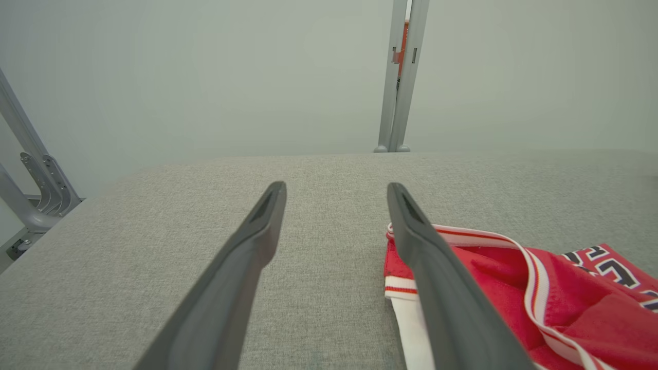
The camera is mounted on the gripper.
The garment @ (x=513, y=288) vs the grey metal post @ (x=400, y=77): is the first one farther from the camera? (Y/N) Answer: N
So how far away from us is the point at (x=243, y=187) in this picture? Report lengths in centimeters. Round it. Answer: 33 centimeters
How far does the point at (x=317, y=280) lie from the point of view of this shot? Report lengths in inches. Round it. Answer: 8 inches
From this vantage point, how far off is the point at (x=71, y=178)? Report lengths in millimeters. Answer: 748 millimeters
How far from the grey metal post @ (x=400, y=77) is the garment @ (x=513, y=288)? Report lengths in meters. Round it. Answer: 0.57 meters
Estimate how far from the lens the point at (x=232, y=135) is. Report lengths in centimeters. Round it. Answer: 70 centimeters
